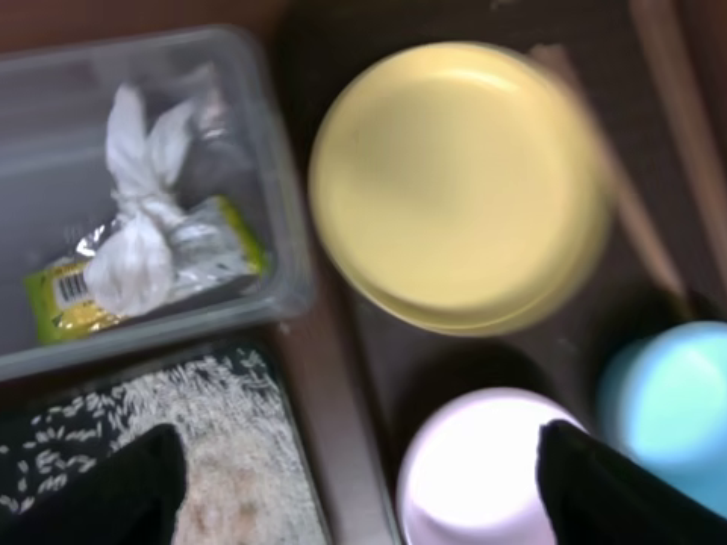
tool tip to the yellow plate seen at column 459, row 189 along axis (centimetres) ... 24.9
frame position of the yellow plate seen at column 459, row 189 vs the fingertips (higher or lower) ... higher
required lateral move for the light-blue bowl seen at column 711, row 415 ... right
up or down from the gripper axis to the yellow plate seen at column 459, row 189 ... down
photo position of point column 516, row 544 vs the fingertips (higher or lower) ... lower
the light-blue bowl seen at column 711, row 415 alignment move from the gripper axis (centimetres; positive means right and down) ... (23.9, 15.8)
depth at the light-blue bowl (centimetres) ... 32.8
